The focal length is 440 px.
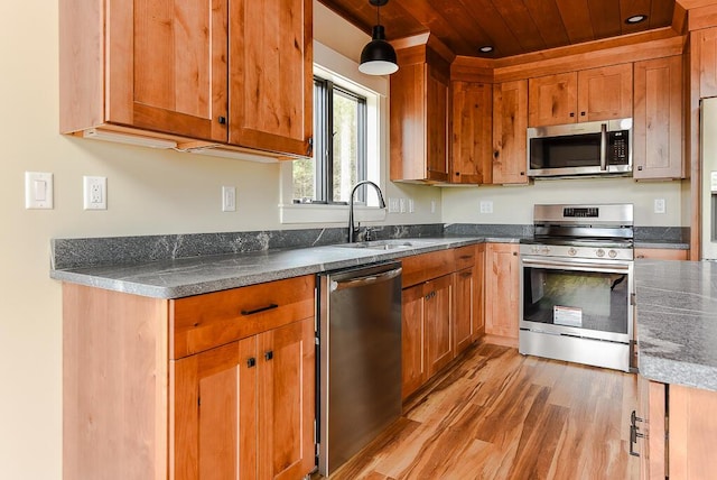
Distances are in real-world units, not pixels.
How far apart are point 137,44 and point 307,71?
0.84 m

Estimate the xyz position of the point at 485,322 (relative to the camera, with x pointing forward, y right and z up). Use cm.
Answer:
(369, 108, -70)

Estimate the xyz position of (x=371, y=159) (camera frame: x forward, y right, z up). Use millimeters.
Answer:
(3275, 97, 603)

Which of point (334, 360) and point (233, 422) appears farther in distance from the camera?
point (334, 360)

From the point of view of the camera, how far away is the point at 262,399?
149 cm

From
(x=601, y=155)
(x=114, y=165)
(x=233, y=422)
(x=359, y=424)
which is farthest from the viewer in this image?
(x=601, y=155)

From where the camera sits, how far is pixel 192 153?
6.27 feet

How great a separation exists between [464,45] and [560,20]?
2.39 ft

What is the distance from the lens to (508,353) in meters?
3.45

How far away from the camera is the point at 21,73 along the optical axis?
1.41 metres

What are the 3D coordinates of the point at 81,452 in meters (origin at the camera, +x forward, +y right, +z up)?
(1.44, -0.92, -0.70)

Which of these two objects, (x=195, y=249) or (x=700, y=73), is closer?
(x=195, y=249)

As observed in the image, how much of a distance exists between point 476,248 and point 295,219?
5.48 feet

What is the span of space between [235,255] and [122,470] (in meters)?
0.98

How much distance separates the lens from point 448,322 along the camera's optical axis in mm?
2982

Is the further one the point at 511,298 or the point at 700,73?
the point at 511,298

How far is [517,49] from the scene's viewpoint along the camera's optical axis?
360 cm

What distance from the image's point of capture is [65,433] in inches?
59.1

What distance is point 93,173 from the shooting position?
1582 mm

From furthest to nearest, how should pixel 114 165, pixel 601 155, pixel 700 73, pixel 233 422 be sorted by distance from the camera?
pixel 601 155 > pixel 700 73 > pixel 114 165 > pixel 233 422

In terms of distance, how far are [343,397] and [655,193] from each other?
312 cm

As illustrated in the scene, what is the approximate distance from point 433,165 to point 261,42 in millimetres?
1916

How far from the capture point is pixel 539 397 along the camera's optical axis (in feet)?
8.59
